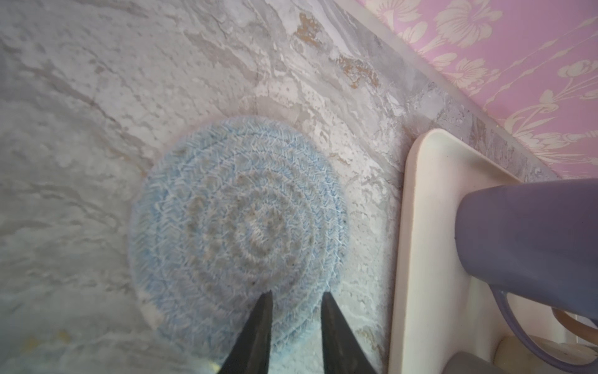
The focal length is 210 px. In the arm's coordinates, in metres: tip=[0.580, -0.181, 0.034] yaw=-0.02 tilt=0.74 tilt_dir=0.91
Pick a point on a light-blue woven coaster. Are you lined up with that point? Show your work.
Light-blue woven coaster: at (237, 223)
Spot straight below the gripper: (280, 292)
Offset right in the image: about -0.024 m
Offset up in the image: about 0.034 m
Image right, in the arm's axes = (cos(yaw), sin(yaw)) = (cos(-0.02), sin(-0.02)) = (1.000, -0.020)
Image up, in the arm's axes = (-sin(yaw), cos(yaw)) = (0.020, 1.000)
Move = offset right * image right + offset up * image up = -0.024 * (1.000, -0.020) + 0.034 * (0.020, 1.000) = (-0.023, 0.034) m
Target = tip + move = (0.580, -0.181) + (-0.023, 0.034) = (0.557, -0.147) m
Distance to move = sqrt((-0.023)^2 + 0.034^2) = 0.041 m
Lined up (within 0.02 m)? 0.041 >= 0.02, so no
